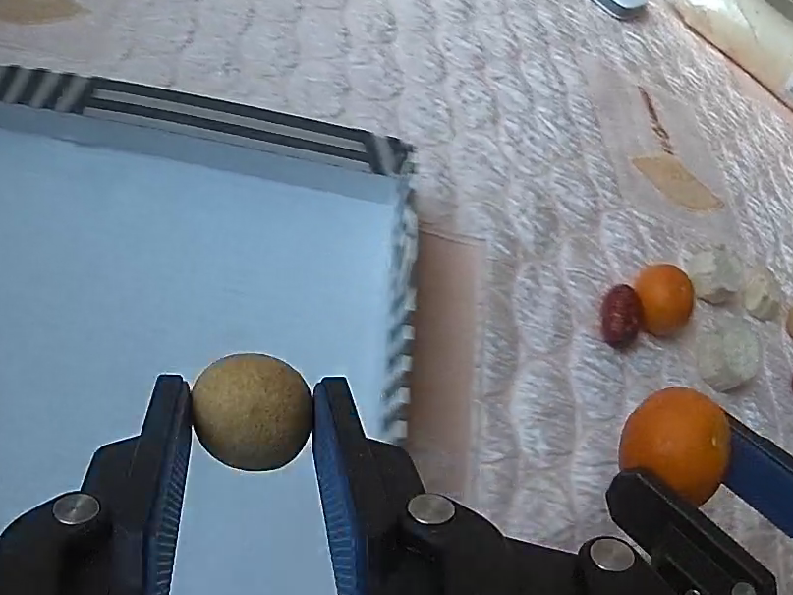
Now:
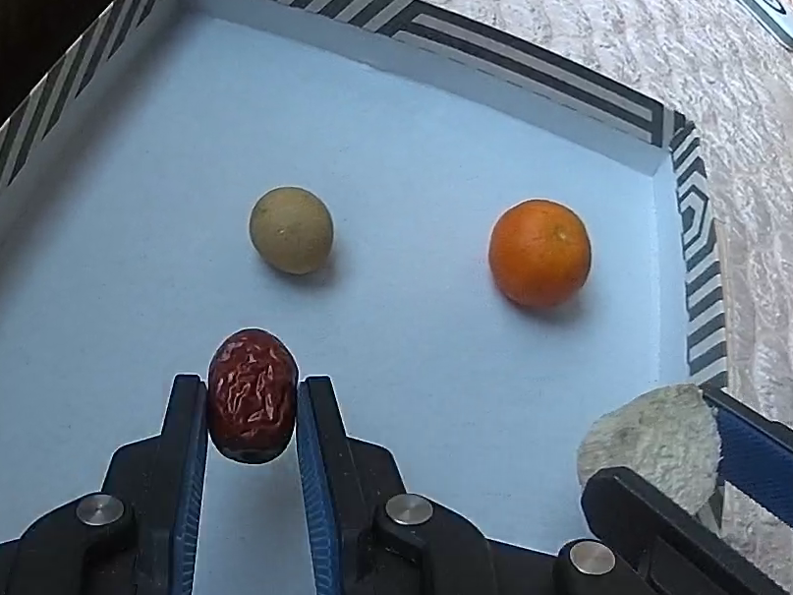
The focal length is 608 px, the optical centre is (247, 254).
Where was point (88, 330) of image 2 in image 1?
out of view
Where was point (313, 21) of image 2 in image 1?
[14, 110]
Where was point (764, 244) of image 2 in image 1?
[545, 255]
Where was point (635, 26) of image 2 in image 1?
[408, 30]
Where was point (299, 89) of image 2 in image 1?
[5, 181]
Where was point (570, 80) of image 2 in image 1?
[263, 127]
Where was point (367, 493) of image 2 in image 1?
on the gripper
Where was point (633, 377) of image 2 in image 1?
hidden
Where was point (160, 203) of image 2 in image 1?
out of view
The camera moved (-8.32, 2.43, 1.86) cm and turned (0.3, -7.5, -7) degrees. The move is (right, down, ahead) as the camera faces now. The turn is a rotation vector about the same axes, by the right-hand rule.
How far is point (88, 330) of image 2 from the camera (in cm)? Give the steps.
In image 1: out of view, so can't triangulate
Depth: about 16.9 cm
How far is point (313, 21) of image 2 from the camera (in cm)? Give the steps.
In image 1: (14, 110)
Lens distortion: too large to triangulate
Depth: about 23.0 cm
